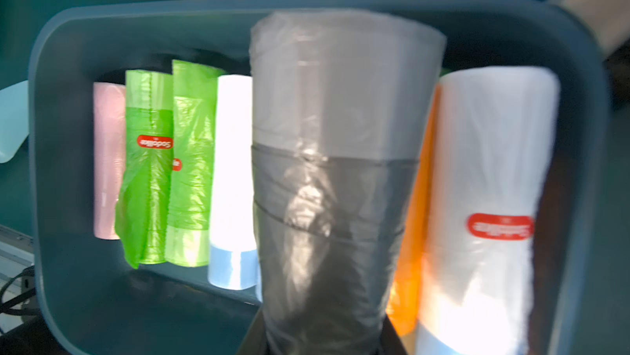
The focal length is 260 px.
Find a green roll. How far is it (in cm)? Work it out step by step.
Location: (144, 192)
Edge pixels: (125, 168), (170, 171)
Size in pixels = √((170 - 125)² + (171 - 168)²) = 45 px
Physical size ≈ 3.5 cm
Distance from the camera = focal length × physical size / size in pixels = 260 × 3.5 / 45 = 20.2 cm
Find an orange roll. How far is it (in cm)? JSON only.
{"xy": [402, 308], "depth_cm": 13.6}
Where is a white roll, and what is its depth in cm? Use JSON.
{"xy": [499, 104], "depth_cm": 11.2}
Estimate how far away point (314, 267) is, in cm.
6.2
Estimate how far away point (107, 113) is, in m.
0.220
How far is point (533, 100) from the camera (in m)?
0.109
